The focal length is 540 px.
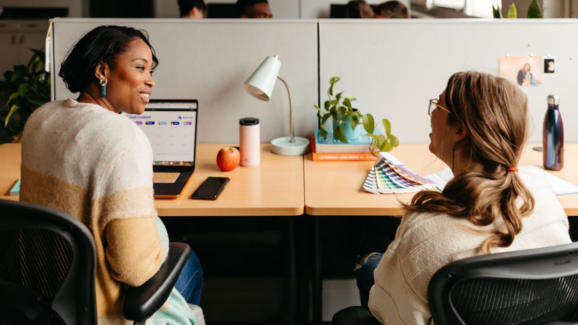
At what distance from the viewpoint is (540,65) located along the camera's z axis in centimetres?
209

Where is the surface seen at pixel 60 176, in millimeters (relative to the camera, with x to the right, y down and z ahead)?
(-430, 26, 1013)

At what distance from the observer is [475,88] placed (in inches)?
39.8

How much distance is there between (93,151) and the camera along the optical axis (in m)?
0.99

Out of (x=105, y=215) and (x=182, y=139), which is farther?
(x=182, y=139)

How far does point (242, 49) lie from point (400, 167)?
0.82m

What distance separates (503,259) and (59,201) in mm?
786

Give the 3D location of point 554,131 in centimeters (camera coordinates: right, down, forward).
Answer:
(87, -10, 176)

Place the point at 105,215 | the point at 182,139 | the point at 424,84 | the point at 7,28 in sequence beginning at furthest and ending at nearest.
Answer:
the point at 7,28 > the point at 424,84 > the point at 182,139 > the point at 105,215

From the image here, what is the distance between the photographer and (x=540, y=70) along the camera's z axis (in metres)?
2.09

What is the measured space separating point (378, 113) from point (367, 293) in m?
0.93

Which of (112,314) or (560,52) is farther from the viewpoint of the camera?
(560,52)

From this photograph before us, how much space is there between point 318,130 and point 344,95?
0.57 ft

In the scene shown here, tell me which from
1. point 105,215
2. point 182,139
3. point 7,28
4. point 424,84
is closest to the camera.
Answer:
point 105,215

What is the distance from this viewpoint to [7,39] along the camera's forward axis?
174 inches

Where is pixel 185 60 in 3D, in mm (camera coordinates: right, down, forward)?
(-408, -404, 2125)

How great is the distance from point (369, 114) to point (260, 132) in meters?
0.48

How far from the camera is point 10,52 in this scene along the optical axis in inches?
173

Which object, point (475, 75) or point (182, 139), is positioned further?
point (182, 139)

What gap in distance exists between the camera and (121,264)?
101cm

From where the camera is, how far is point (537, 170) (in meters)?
1.72

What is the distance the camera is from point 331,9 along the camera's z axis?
15.4ft

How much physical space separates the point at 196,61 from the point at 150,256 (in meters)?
1.22
